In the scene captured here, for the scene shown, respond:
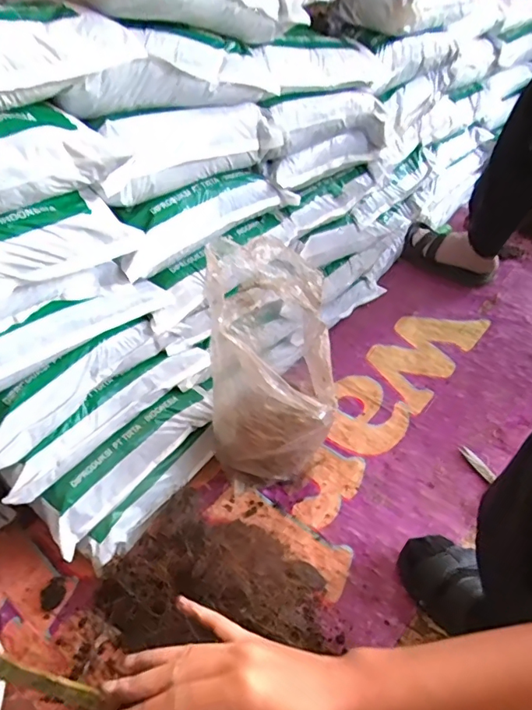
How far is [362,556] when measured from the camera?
77.0 cm

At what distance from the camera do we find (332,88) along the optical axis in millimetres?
870

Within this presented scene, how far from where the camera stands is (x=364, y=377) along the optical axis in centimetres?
103.2

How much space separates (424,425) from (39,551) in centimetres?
68.9

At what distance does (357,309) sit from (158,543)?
2.266ft

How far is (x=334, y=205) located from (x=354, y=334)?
284 mm

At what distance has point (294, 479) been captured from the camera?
2.879 feet

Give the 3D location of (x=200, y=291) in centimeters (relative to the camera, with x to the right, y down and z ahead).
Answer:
(-10.2, -9.9, 79.2)

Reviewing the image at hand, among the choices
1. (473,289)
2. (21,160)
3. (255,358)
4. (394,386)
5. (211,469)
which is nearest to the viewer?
(21,160)

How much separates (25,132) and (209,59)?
0.927ft

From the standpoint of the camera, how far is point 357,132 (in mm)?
963

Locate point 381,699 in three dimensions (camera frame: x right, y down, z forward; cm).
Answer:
(7.1, 21.1, 31.1)

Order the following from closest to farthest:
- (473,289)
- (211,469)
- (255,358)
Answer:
(255,358) < (211,469) < (473,289)

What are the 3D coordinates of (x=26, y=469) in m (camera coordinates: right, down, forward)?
(-0.328, 0.157, 0.695)

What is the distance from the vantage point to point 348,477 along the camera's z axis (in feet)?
2.856

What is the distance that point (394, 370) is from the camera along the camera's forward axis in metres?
1.032

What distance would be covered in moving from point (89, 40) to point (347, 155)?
22.09 inches

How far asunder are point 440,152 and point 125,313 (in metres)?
0.925

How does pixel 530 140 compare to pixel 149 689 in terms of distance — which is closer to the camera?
pixel 149 689

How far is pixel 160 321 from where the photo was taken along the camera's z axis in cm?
75.3

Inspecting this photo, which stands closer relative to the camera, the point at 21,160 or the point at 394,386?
the point at 21,160

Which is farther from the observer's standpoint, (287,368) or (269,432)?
(287,368)

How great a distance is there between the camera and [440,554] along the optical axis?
69.6 cm
